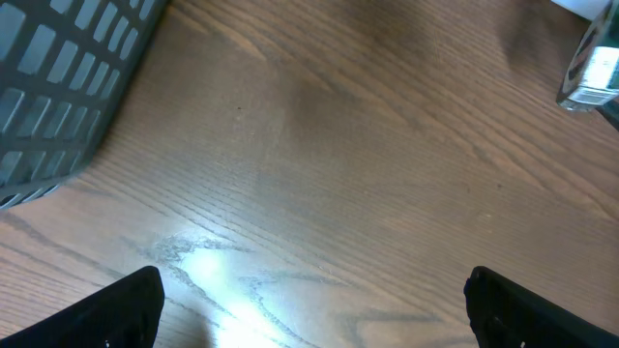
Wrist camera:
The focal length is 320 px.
Input: Need to align with the green packet: what's my horizontal and vertical correction?
Options: left by 178 mm / up by 35 mm | right by 178 mm / up by 35 mm | left by 178 mm / down by 35 mm | right by 178 mm / down by 35 mm
Output: right by 178 mm / up by 35 mm
Input: Forward distance along the gripper's pointing direction, fingertips to the green packet?
Options: 94 mm | 132 mm | 186 mm
Output: 132 mm
